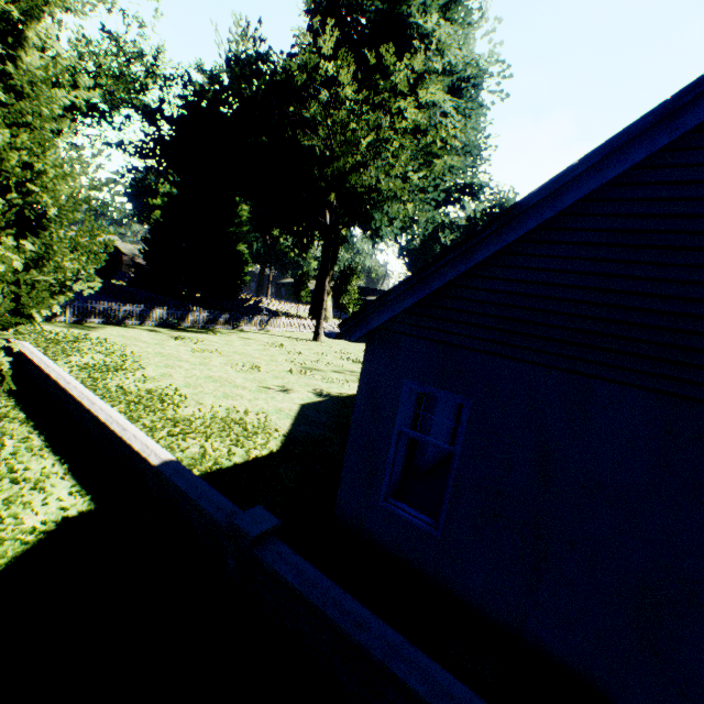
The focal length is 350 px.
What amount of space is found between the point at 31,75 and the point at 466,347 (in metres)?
7.30

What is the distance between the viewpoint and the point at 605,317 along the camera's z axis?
152 inches

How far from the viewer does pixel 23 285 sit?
507cm

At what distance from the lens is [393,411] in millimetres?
5434

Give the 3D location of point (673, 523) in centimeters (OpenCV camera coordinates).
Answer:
(325, 173, 356)

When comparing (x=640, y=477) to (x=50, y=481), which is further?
(x=50, y=481)

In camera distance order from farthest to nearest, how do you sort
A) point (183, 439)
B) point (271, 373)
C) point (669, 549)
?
point (271, 373) → point (183, 439) → point (669, 549)

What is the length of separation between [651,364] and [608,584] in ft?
8.07

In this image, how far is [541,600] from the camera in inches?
168

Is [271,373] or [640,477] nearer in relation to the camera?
[640,477]

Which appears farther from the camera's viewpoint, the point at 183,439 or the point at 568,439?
the point at 183,439

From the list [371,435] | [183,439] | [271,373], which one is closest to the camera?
[371,435]

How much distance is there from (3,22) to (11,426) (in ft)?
23.4

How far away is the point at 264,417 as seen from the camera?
10.5m

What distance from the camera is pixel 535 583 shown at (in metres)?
4.31

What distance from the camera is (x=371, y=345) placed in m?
5.65

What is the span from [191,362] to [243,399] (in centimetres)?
503

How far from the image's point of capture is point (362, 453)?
579 cm

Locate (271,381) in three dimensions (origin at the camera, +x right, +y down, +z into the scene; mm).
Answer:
(-3356, 1210, 14609)

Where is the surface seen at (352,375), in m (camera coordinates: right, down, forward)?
(0.03, 1.24, 18.48)

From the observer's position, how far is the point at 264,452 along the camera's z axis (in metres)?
8.33

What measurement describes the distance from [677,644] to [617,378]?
2.70m

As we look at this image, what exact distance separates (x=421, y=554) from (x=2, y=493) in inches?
255
